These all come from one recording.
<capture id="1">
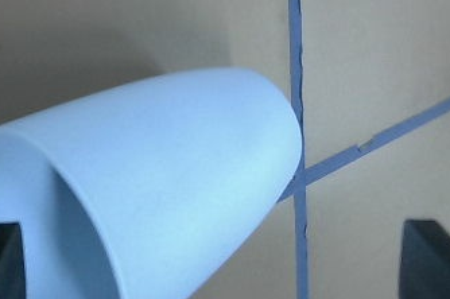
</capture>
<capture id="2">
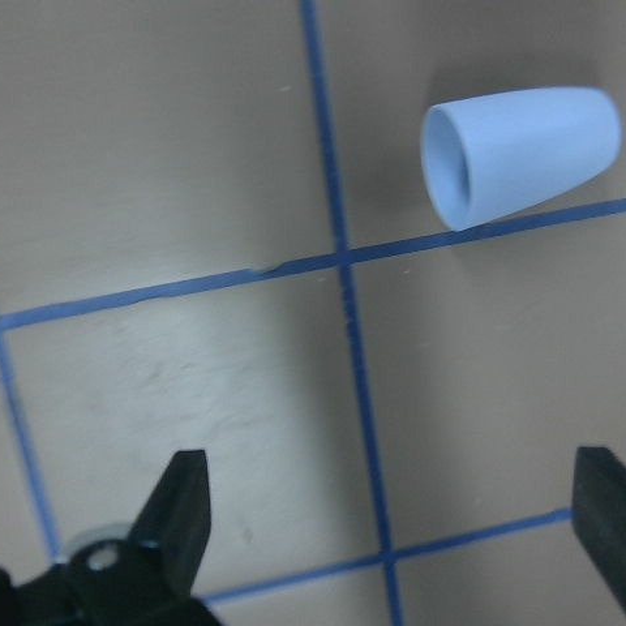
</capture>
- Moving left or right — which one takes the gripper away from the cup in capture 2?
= left
